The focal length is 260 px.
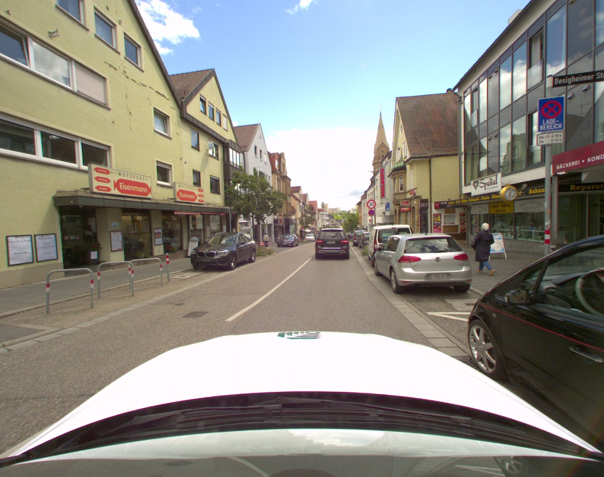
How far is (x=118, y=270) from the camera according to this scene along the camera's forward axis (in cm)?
1067

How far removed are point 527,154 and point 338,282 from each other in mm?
11978

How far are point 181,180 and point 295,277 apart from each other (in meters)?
11.2

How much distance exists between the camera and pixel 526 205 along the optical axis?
45.5 ft

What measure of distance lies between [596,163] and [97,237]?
1837 centimetres

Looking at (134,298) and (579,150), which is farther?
(579,150)

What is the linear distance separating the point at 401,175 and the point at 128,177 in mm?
22650

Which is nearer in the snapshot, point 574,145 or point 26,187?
point 26,187

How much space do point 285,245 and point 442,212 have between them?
15.1 m

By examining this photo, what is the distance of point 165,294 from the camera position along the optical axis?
7049 millimetres

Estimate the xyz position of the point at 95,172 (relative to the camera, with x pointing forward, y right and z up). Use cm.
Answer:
(931, -751, 236)

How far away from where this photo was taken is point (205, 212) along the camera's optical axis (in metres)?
16.8

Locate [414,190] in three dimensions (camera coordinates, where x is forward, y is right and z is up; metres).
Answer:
(23.04, 9.71, 4.13)

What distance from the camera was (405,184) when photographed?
2533 centimetres

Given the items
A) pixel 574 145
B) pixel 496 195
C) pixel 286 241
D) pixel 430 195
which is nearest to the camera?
pixel 574 145

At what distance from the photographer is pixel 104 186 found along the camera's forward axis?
963cm

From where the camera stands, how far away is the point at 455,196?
71.5ft

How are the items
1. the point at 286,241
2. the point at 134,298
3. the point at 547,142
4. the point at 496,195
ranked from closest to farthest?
the point at 547,142
the point at 134,298
the point at 496,195
the point at 286,241

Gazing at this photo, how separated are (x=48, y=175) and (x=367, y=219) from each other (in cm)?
6036

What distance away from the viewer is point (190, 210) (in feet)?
49.9

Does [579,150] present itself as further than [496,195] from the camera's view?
No

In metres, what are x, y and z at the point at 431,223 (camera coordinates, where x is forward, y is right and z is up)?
(22.20, 10.77, 1.26)

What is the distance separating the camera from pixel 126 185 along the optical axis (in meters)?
10.7
